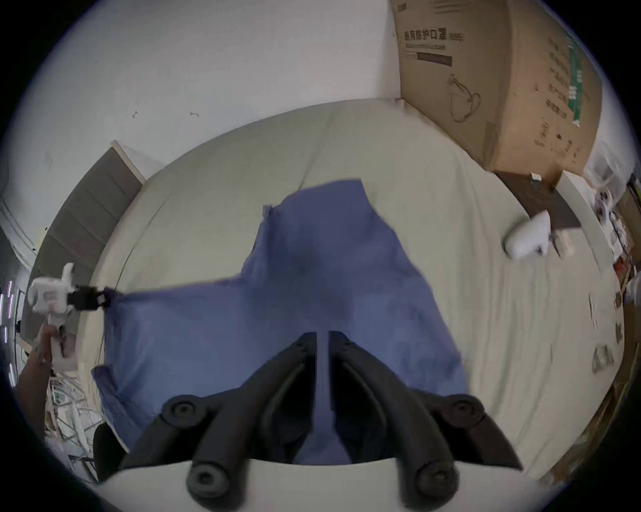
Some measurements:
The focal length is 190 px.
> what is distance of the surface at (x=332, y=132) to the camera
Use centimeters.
about 43.0 centimeters
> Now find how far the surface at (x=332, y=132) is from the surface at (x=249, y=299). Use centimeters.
about 44.9 centimeters
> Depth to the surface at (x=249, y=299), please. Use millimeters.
about 226 millimeters
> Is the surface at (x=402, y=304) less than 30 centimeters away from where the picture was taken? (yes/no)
yes
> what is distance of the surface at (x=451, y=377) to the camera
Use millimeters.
about 136 millimeters
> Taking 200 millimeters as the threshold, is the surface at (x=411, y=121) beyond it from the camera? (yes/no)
yes
